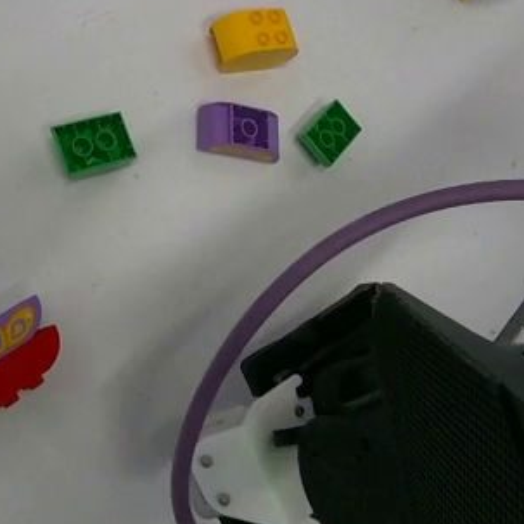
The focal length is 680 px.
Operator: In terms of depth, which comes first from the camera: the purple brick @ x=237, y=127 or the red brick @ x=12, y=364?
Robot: the red brick
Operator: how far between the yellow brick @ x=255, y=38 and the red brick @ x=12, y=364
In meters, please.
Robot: 0.270 m
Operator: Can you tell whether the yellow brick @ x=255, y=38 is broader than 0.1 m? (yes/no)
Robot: no
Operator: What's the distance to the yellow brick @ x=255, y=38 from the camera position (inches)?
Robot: 18.6 in
